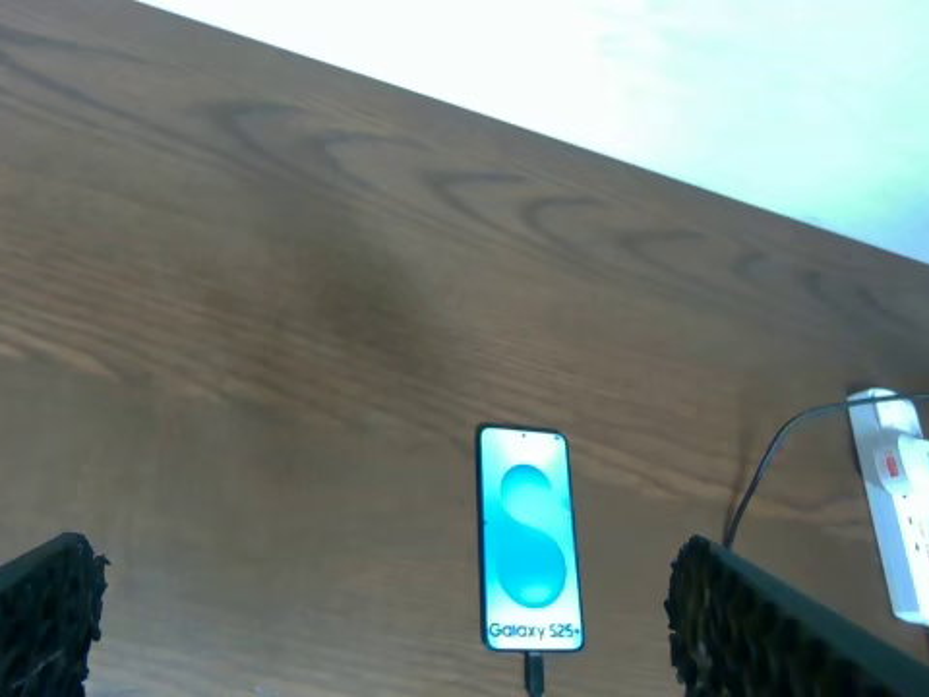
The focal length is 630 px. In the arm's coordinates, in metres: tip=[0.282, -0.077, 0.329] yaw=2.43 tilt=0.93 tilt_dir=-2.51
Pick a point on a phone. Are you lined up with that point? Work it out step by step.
Phone: pixel (531, 570)
Going straight down, the gripper lands at: (226, 626)
Offset right in the image ≈ 0.208 m
Offset up in the image ≈ 0.041 m
Image right, in the arm's axes = (cos(yaw), sin(yaw)) = (cos(2.43), sin(2.43)) = (-0.757, 0.653)
Image up, in the arm's axes = (-sin(yaw), cos(yaw)) = (-0.653, -0.757)
Move = offset right × image right + offset up × image up = 0.208 × (-0.757, 0.653) + 0.041 × (-0.653, -0.757) = (-0.184, 0.105) m
Target = tip + move = (0.282, -0.077) + (-0.184, 0.105) = (0.098, 0.028) m
Length of the move = √((-0.184)² + 0.105²) = 0.212 m
Lined up (within 0.02 m)? 0.212 ≥ 0.02, so no
